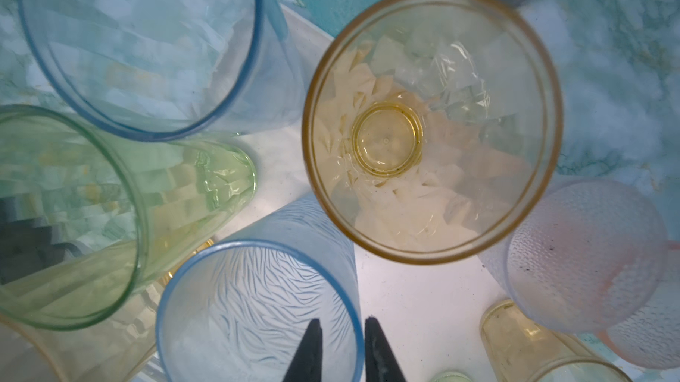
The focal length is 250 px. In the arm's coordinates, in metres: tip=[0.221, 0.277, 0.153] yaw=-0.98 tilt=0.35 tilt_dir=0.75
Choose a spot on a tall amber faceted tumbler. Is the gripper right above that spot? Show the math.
Tall amber faceted tumbler: at (551, 356)
Spot straight below the gripper: (347, 227)
Offset right in the picture ≈ 0.135 m
Offset up in the picture ≈ -0.061 m
Picture right, in the arm's axes = (cos(yaw), sin(yaw)) = (cos(-0.98), sin(-0.98)) = (0.557, -0.830)
Picture up, in the arm's axes = (-sin(yaw), cos(yaw)) = (0.830, 0.557)
Move = offset right · picture right + offset up · picture up = 0.135 · (0.557, -0.830) + (-0.061) · (0.830, 0.557) = (0.025, -0.146) m
Target = tip + move = (0.221, 0.277) + (0.025, -0.146) = (0.246, 0.131) m
Length of the move = √(0.025² + (-0.146)²) = 0.148 m
Lined up (within 0.02 m)? 0.148 ≥ 0.02, so no
